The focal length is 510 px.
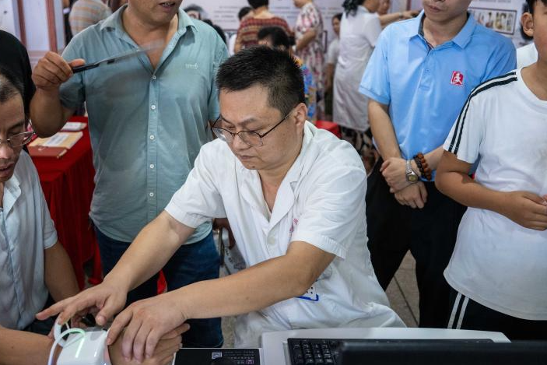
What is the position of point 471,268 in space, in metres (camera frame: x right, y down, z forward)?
(0.57, 0.25, 1.54)

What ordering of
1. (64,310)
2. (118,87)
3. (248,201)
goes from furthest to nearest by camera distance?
(118,87) > (248,201) > (64,310)

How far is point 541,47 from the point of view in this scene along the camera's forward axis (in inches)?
55.0

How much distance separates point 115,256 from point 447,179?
3.68 ft

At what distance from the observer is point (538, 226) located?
139 cm

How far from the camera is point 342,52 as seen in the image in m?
5.05

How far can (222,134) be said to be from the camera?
1345 millimetres

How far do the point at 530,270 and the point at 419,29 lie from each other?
2.94 ft

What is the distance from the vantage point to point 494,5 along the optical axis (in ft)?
12.6

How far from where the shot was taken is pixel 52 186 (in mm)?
2251

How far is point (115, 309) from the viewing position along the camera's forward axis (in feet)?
3.95

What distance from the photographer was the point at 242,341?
1.37m

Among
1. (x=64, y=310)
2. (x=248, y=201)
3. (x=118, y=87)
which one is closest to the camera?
(x=64, y=310)

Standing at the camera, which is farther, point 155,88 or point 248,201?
point 155,88

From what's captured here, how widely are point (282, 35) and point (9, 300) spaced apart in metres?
2.74

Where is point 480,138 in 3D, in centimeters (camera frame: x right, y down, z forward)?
(59, -13, 152)

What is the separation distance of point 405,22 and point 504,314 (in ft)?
3.45

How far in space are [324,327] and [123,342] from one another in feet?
1.67

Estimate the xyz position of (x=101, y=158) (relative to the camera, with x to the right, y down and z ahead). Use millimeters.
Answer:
(-591, -83, 1698)

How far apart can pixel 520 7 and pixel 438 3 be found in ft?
6.99

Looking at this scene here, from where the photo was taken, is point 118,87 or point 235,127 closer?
point 235,127

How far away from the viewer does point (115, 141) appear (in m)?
1.65

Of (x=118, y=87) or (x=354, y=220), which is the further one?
(x=118, y=87)
